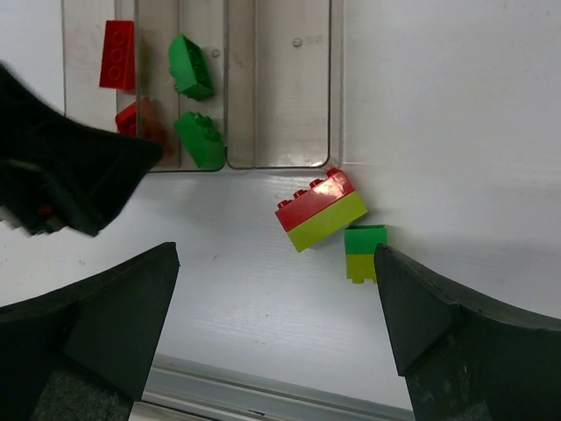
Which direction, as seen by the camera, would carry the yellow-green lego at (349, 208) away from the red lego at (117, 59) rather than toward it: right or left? right
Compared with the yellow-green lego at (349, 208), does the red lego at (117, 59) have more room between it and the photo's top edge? no
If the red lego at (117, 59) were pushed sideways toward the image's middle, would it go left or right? right
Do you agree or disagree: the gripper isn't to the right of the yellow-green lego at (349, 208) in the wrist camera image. agree
